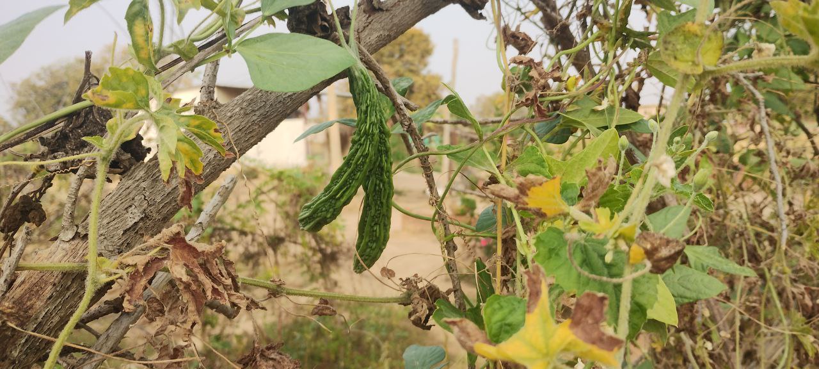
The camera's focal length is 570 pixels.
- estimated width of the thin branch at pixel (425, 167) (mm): 7
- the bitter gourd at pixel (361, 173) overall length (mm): 163
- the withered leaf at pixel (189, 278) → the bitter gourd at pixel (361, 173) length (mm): 151
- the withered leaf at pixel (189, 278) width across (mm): 80
